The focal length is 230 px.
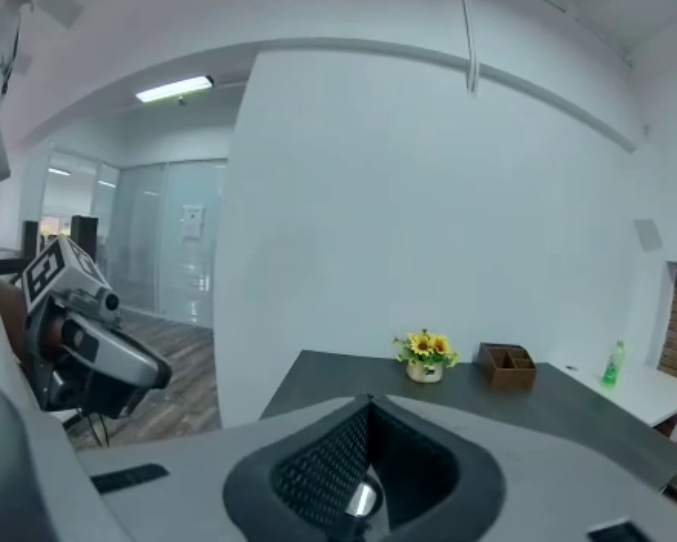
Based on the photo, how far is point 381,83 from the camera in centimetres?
85.0

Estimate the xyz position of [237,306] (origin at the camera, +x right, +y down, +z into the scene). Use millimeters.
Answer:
(-438, 148, 970)

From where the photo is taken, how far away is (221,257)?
0.963 metres

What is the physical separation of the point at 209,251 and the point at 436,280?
9.752ft

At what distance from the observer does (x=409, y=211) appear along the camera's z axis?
873 mm

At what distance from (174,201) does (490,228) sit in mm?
3727

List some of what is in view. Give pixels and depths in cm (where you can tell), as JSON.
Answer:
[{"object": "sunflower pot", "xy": [426, 353], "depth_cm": 69.3}, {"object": "brown box", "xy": [504, 366]}, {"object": "green bottle", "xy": [614, 366]}]

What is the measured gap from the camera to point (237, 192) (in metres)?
0.939

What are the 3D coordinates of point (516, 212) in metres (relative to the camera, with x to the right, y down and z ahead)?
(0.766, -0.265, 0.824)

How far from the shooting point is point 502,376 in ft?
2.196

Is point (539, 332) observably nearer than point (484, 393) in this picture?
No

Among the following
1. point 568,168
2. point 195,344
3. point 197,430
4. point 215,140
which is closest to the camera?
point 568,168

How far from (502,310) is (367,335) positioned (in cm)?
60.7

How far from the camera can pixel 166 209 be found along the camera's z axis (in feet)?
9.745

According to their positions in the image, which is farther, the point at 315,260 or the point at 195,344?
the point at 195,344

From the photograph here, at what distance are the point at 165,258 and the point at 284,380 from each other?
332.0cm

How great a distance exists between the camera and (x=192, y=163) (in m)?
2.885

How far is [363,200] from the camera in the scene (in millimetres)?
889
